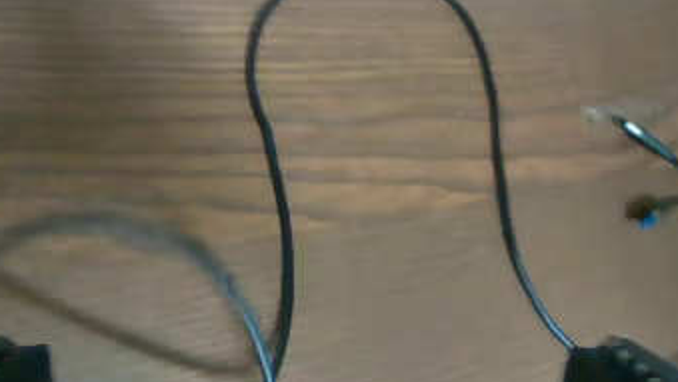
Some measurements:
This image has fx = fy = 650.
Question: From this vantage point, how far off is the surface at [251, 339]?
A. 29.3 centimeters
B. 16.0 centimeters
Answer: A.

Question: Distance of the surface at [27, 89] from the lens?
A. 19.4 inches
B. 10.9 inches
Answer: B.

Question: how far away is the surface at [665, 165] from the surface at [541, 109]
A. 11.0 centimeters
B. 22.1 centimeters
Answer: A.

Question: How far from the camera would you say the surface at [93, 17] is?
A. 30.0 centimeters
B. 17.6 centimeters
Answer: A.

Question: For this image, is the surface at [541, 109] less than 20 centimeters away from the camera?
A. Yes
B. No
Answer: B.

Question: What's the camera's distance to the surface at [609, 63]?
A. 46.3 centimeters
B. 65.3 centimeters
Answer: A.

